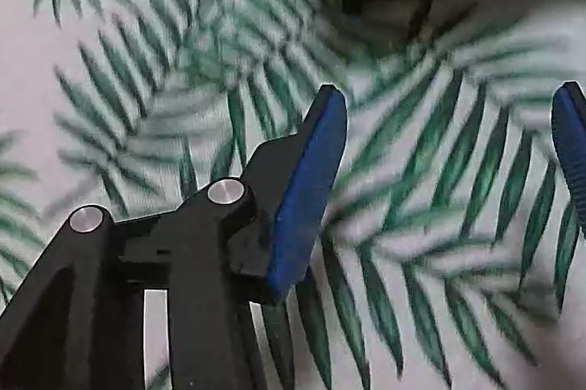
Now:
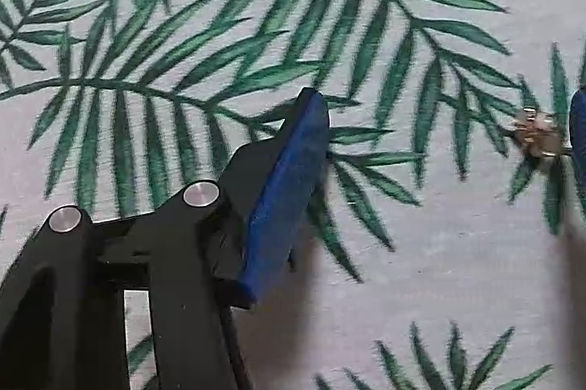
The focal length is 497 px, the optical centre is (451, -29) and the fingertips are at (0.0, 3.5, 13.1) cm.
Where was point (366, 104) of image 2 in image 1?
[513, 244]
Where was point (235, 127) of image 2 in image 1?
[390, 269]
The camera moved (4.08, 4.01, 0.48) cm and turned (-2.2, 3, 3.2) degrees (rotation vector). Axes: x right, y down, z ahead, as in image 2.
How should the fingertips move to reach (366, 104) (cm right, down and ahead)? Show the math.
Same point in image 1: (513, 244)
Lens distortion: too large to triangulate
Estimated depth ≈ 13.7 cm
Right of the camera = (x - centre x) * depth / focal length = (366 - 451) * 13.7 / 497 = -2.3 cm
Down from the camera = (y - centre y) * depth / focal length = (104 - (-29)) * 13.7 / 497 = 3.7 cm
Offset = (right, down, depth) - fingertips = (-2.3, 3.7, 13.7) - (0.0, 3.5, 13.1) = (-2.3, 0.2, 0.6) cm
If I closed now, would that point be between the fingertips? maybe
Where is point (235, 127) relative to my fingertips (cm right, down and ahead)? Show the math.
Same point in image 1: (390, 269)
Lens distortion: too large to triangulate
Estimated depth ≈ 12.6 cm
Right of the camera ≈ -6.1 cm
Down from the camera ≈ 4.4 cm
Offset = (right, down, depth) - fingertips = (-6.1, 4.4, 12.6) - (0.0, 3.5, 13.1) = (-6.1, 0.9, -0.5) cm
If I closed now, would that point be between the fingertips? no
